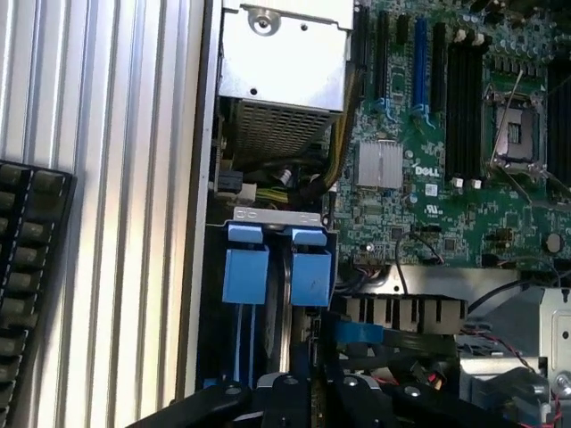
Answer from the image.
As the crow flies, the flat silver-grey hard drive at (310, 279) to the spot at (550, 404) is 16.0 cm.
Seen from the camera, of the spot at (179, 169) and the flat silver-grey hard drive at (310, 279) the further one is the spot at (179, 169).
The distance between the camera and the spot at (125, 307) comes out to 30.8 cm.
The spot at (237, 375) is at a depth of 19.2 cm.
